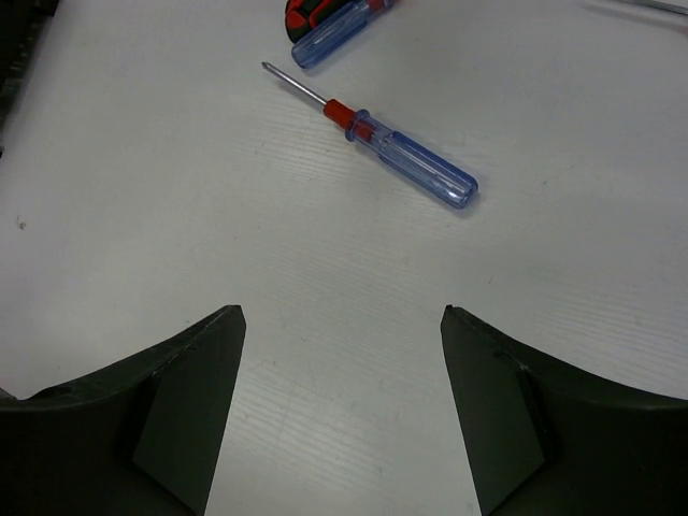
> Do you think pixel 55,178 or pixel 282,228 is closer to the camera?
Pixel 282,228.
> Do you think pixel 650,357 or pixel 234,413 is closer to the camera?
Pixel 650,357.
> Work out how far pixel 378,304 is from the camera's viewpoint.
0.274 metres.
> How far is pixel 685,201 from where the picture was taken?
0.230 metres.
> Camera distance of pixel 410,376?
0.260 metres.
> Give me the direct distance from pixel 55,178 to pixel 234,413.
0.281 metres.
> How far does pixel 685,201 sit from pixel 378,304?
0.181 metres.
